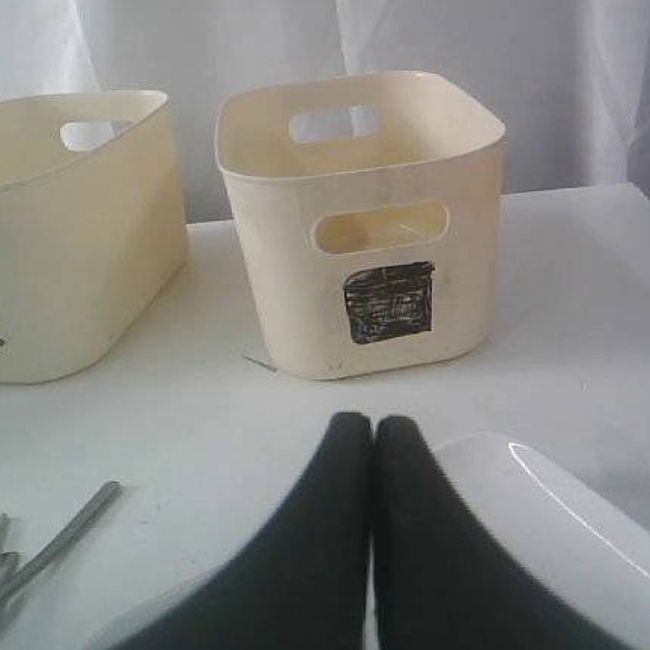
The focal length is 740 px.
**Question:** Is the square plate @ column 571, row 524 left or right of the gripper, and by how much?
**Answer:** 96 mm right

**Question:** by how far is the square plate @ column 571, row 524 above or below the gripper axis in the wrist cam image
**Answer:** 166 mm down

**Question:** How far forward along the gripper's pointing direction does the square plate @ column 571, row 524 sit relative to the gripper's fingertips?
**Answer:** 186 mm

